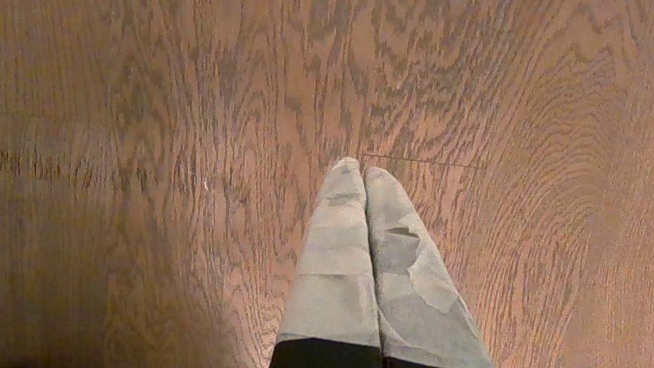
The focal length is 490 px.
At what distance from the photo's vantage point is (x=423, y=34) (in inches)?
20.15

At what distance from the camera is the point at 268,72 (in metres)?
0.512

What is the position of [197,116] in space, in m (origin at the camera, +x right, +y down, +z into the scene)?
(-0.138, -0.071, 0.517)

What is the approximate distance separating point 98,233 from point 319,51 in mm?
317

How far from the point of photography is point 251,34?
50.4 cm

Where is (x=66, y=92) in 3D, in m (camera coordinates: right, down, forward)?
(-0.274, -0.096, 0.505)

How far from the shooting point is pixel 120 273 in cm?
54.8

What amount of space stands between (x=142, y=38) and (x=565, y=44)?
0.442 metres

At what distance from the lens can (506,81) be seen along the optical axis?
52.6 cm

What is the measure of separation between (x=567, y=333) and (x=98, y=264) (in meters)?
0.567

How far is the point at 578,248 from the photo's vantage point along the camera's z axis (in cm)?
56.8

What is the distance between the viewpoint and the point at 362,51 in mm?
512

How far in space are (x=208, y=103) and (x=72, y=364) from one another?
1.178ft

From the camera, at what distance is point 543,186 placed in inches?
21.70

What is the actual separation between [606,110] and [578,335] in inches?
10.71

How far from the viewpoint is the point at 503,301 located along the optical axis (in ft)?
1.895

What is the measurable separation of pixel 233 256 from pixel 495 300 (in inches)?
12.36

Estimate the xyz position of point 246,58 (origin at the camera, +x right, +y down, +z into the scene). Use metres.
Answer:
(-0.084, -0.130, 0.508)
